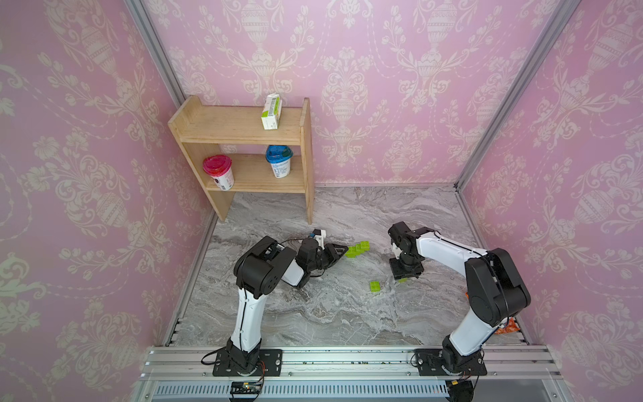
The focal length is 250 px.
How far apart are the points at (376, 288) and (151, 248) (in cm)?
75.8
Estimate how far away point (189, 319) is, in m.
0.842
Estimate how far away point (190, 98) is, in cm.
81.5
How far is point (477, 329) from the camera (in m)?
0.553
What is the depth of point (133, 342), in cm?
71.3
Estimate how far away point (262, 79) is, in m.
0.875
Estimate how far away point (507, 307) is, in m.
0.473
